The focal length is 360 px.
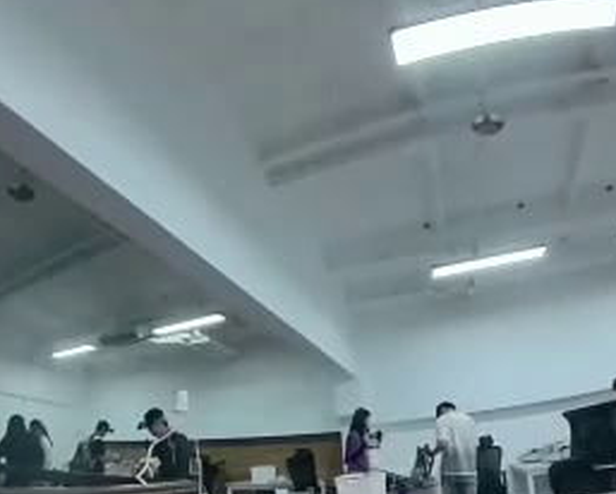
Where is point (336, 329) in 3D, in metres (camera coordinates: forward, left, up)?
(4.618, -0.383, -1.065)

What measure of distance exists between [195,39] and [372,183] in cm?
215.3

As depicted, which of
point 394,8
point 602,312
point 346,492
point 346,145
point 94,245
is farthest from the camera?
point 602,312

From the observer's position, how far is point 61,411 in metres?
5.572

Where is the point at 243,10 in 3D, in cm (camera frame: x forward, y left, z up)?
(248.0, 43.4, 172.1)

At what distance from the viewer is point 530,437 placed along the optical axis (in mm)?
4186

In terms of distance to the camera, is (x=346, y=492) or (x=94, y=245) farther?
(x=94, y=245)

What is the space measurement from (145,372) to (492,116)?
21.308 ft

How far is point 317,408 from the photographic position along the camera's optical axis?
17.007 feet

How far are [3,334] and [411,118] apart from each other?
23.956 feet

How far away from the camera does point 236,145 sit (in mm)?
3060

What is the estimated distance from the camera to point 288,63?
2854 mm

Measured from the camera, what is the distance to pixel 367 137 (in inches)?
131.92

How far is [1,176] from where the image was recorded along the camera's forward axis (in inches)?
119.51

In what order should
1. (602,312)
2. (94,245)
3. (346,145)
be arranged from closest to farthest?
(346,145) → (94,245) → (602,312)

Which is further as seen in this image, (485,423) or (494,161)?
(485,423)

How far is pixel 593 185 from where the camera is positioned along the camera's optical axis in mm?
3921

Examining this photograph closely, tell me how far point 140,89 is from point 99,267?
331.4 centimetres

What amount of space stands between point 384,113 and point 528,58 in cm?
131.5

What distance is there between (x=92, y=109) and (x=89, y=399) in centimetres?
665.4

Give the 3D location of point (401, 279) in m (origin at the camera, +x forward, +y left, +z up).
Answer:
(5.295, -1.381, -0.452)

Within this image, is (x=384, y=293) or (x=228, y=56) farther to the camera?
(x=384, y=293)

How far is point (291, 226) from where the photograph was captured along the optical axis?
3.847 m
